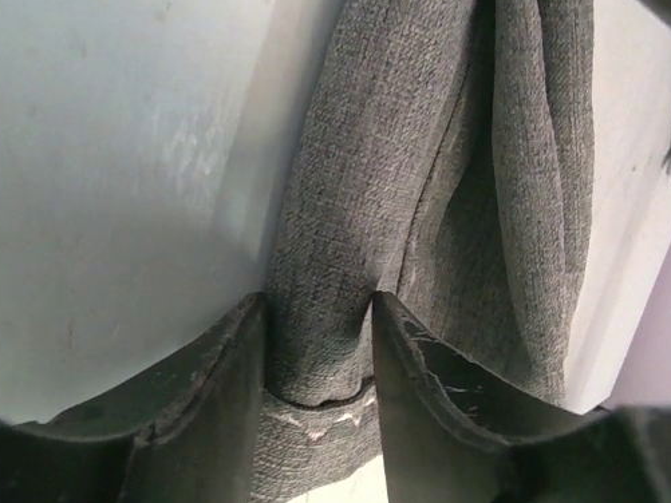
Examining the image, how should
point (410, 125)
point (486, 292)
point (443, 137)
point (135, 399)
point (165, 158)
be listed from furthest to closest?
point (486, 292) → point (443, 137) → point (410, 125) → point (165, 158) → point (135, 399)

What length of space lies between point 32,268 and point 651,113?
1.595ft

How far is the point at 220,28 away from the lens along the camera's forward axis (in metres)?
0.115

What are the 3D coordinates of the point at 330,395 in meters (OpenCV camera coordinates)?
(-0.002, 0.039, 0.156)

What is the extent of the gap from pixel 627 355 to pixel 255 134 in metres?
0.807

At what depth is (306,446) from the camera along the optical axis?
0.159 m

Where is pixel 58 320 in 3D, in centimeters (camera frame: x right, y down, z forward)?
(-5.3, 1.3, 10.9)

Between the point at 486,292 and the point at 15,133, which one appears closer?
the point at 15,133

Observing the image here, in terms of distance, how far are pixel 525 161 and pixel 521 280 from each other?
0.037 m

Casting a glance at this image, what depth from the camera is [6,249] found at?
0.096 metres

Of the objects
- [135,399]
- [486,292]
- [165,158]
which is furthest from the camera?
[486,292]

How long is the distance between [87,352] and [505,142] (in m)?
0.121

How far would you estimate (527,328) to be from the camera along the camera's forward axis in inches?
7.18

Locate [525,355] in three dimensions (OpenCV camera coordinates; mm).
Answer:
(61, 33, 187)

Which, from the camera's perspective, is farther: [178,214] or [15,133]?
[178,214]

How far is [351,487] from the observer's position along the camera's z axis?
242 millimetres

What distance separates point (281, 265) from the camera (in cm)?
14.5

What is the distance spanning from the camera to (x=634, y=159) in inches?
18.28

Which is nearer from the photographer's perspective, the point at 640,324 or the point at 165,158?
the point at 165,158

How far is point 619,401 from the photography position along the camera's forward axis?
0.807m

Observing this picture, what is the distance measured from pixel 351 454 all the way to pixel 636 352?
743mm

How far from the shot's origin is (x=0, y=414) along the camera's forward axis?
10.6 cm

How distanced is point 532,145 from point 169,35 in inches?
4.04
